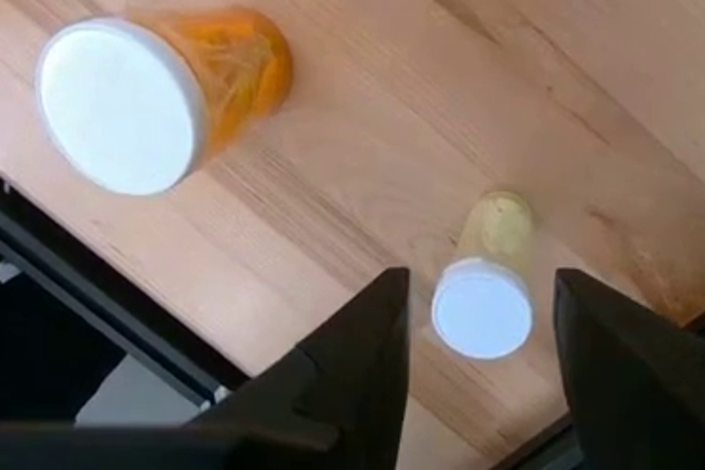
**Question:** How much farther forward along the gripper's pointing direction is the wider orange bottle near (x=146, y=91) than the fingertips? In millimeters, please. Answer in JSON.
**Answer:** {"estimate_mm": 46}

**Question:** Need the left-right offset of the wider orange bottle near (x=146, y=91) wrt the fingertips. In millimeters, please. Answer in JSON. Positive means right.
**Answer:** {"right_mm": -78}

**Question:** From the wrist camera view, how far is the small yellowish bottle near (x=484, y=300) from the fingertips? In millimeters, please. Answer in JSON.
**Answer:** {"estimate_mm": 45}

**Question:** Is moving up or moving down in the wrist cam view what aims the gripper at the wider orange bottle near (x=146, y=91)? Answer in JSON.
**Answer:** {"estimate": "up"}

